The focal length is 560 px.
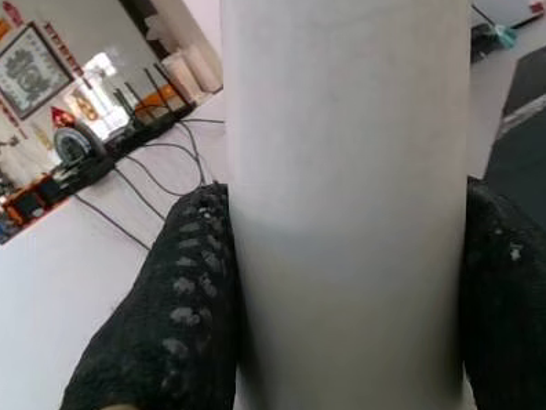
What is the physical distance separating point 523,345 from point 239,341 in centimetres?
3.8

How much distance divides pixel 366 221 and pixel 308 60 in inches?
0.82

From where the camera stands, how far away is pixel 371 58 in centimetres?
6.3

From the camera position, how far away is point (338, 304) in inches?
2.87

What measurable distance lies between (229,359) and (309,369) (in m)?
0.011

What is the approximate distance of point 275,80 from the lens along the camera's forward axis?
6.7 cm

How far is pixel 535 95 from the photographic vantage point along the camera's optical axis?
2.035ft

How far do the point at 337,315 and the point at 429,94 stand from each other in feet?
0.100

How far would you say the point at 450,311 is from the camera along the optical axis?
3.09 inches

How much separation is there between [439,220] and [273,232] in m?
0.022

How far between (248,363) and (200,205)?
0.080 feet

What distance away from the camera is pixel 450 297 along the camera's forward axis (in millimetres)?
78

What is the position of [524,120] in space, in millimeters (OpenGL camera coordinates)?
(268, 90, -580)

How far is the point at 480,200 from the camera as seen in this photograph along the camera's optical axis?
0.081m

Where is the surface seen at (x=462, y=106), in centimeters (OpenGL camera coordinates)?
(2.5, 1.3, -7.1)

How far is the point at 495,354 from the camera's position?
0.069 m

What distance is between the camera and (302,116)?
0.066 meters

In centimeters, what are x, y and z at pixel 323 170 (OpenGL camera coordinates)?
(0.6, 0.4, -6.8)
